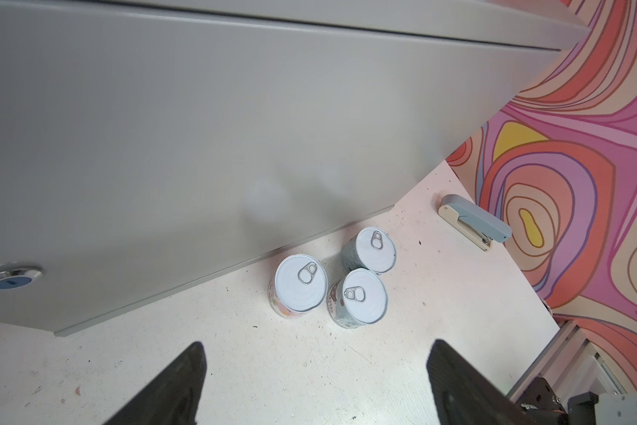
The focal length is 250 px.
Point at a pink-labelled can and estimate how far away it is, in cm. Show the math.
Location: (298, 282)
Edge pixels: (282, 261), (310, 309)
Apparent size = √((310 - 282)² + (309 - 261)²) = 56 px
Physical size ≈ 7.1 cm
Distance = focal length × physical size / apparent size = 250 × 7.1 / 56 = 31.7 cm
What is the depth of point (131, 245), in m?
0.19
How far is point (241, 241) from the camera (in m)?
0.29
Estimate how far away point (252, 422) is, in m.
0.30
